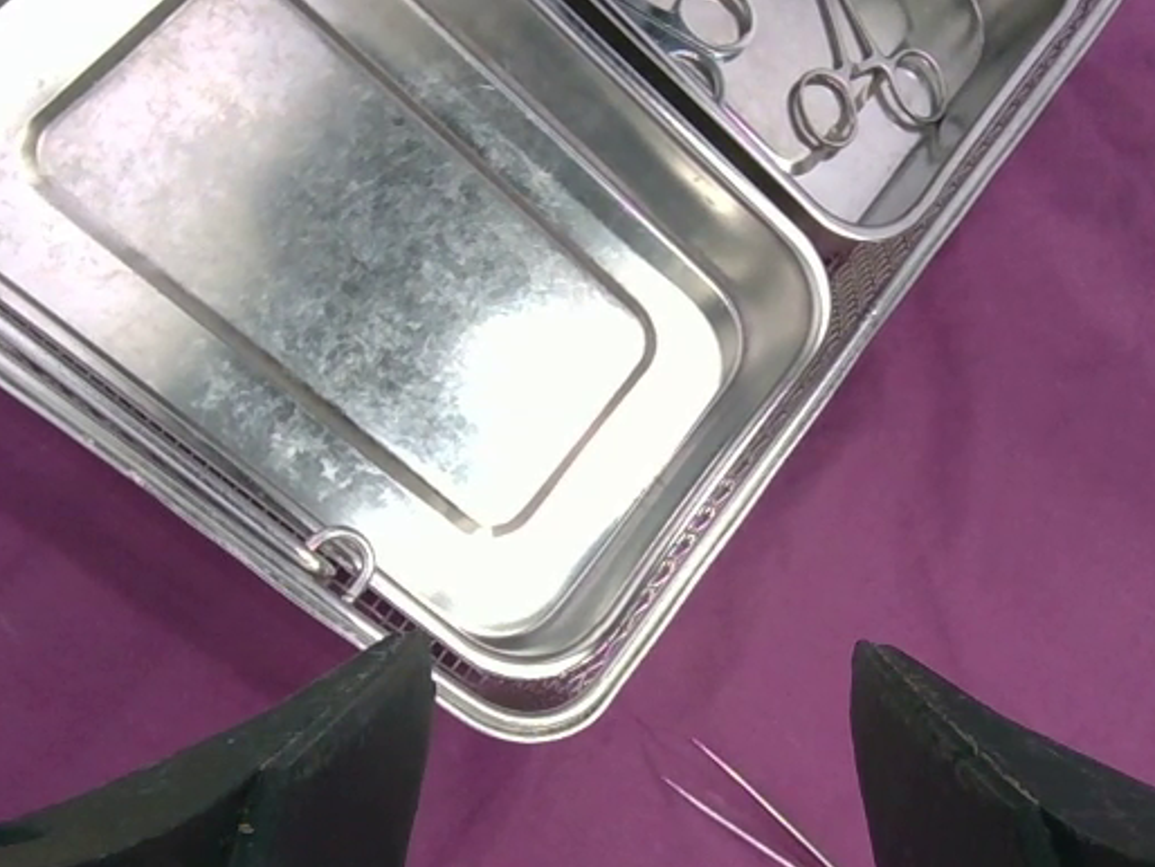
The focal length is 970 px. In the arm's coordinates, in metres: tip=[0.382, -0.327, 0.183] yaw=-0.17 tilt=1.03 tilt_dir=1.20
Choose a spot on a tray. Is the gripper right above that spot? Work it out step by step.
Tray: at (466, 315)
Where the gripper would land: (511, 659)
Error right in the picture ~ -0.009 m
Error up in the picture ~ 0.105 m
Picture right, in the arm's axes = (cos(yaw), sin(yaw)) = (cos(-0.17), sin(-0.17)) = (0.986, -0.169)
Picture up, in the arm's axes = (-sin(yaw), cos(yaw)) = (0.169, 0.986)
Move = error right * picture right + error up * picture up = -0.009 * (0.986, -0.169) + 0.105 * (0.169, 0.986) = (0.009, 0.105) m
New position = tip + move = (0.382, -0.327) + (0.009, 0.105) = (0.391, -0.222) m
Distance to move = sqrt(0.009**2 + 0.105**2) = 0.105 m
Lined up (within 0.02 m)? 0.105 >= 0.02, so no
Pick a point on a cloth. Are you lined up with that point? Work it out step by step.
Cloth: at (1120, 488)
Where the gripper would land: (511, 659)
Error right in the picture ~ 0.256 m
Error up in the picture ~ 0.070 m
Picture right, in the arm's axes = (cos(yaw), sin(yaw)) = (cos(-0.17), sin(-0.17)) = (0.986, -0.169)
Picture up, in the arm's axes = (-sin(yaw), cos(yaw)) = (0.169, 0.986)
Move = error right * picture right + error up * picture up = 0.256 * (0.986, -0.169) + 0.070 * (0.169, 0.986) = (0.264, 0.026) m
New position = tip + move = (0.382, -0.327) + (0.264, 0.026) = (0.646, -0.301) m
Distance to move = sqrt(0.264**2 + 0.026**2) = 0.265 m
Lined up (within 0.02 m)? 0.265 >= 0.02, so no
